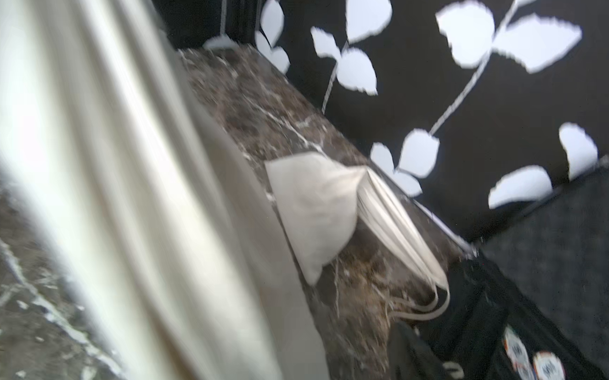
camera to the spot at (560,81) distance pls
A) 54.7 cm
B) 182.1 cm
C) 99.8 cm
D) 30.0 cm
D
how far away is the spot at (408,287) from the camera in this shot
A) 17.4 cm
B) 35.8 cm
B
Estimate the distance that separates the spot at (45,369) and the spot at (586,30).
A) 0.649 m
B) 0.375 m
A
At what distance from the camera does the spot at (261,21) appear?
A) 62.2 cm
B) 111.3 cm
A
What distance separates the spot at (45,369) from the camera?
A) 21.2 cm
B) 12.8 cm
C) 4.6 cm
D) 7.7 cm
A
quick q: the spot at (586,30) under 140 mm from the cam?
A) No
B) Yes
A
